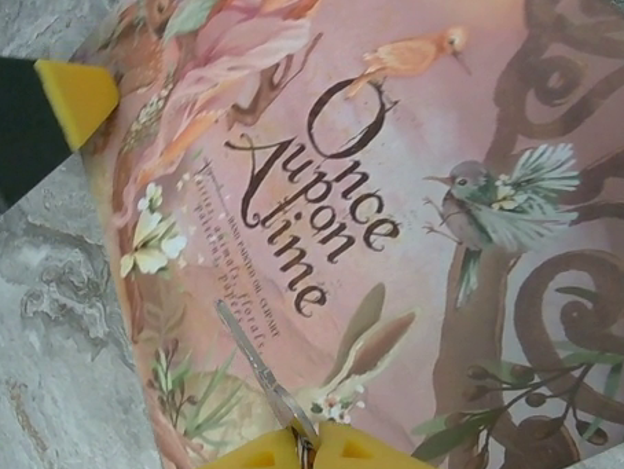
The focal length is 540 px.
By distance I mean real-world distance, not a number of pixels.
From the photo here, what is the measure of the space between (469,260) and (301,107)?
3.00 inches

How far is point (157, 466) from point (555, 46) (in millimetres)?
267

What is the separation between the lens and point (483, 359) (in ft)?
0.464

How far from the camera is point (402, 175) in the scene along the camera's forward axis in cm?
16.1

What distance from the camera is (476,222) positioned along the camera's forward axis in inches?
5.81

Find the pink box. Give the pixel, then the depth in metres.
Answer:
[407, 198], 0.158 metres

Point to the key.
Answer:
(259, 366)

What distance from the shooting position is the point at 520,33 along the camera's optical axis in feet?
0.492

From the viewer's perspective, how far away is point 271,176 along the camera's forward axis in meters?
0.182

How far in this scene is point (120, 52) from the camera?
0.236m

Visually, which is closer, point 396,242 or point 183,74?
point 396,242

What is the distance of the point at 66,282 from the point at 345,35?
274 mm

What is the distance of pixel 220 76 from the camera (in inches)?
7.92

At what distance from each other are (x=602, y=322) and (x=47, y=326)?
34.5cm

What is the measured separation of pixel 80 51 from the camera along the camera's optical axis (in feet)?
0.842

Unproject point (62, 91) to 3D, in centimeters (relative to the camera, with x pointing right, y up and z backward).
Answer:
(-9.3, 5.4, -20.0)

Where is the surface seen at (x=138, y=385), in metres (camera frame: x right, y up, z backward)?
(-0.100, -0.087, -0.303)

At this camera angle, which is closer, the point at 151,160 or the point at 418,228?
the point at 418,228

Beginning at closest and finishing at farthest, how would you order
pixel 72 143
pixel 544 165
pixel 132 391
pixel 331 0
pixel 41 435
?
pixel 544 165 → pixel 331 0 → pixel 72 143 → pixel 132 391 → pixel 41 435
